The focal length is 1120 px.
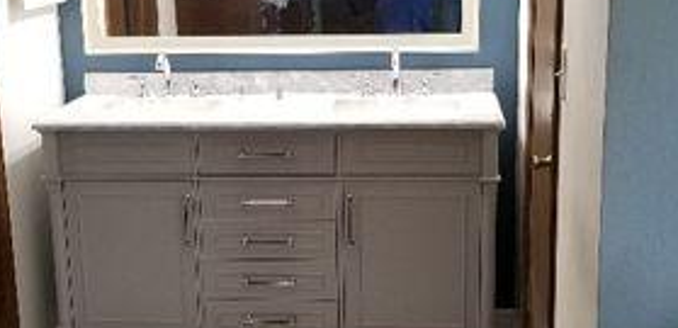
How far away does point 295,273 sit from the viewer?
3.45 metres

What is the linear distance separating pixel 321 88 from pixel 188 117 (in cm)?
62

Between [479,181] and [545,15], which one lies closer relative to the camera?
[545,15]

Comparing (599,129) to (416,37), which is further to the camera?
(416,37)

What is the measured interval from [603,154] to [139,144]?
2.04 metres

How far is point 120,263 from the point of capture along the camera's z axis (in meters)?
3.47

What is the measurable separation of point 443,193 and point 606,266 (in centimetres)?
175

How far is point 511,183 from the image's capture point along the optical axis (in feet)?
12.6

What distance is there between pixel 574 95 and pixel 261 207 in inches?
61.6

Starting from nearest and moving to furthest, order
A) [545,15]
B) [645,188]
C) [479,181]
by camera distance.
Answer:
[645,188] < [545,15] < [479,181]

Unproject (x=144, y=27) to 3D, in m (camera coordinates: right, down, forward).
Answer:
(-0.68, -0.47, 3.90)

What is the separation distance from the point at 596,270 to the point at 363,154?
1744 mm

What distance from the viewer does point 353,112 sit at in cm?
343

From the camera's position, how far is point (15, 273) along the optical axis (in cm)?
340

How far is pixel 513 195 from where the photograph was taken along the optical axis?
149 inches

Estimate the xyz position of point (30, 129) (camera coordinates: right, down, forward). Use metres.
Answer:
(-1.00, -0.11, 3.59)

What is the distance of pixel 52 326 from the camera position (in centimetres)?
373

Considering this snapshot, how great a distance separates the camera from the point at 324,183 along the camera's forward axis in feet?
11.1

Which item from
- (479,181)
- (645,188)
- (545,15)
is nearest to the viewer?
(645,188)

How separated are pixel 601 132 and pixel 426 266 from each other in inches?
72.3

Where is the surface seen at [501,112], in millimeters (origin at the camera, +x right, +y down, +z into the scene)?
(505, -158, 3526)

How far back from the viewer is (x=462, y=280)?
3.42m

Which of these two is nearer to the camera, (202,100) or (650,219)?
(650,219)
